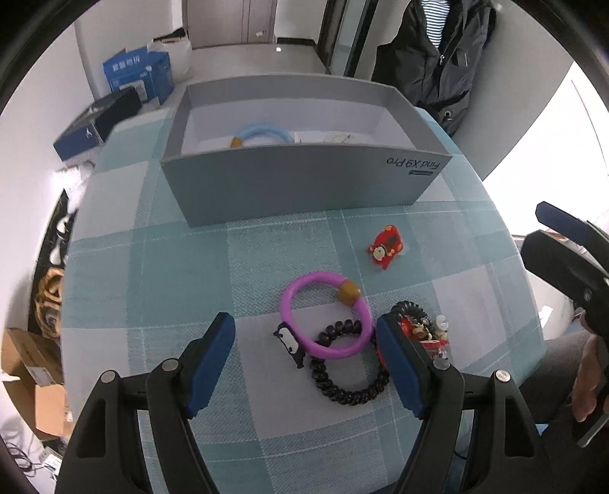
Seen from the camera, the grey box @ x=304, y=189 lies at a depth of 5.4 in.
Depth-wise, the point at x=181, y=284 exceeds the small black-and-white charm @ x=290, y=342 by 0.8 in.
The small black-and-white charm @ x=290, y=342 and the point at x=258, y=68 sit about 65.6 in from each other.
Relative to the camera, the table @ x=152, y=266 sits at a depth of 5.1 in.
The camera sees the point at x=322, y=221 at a depth of 6.4 in.
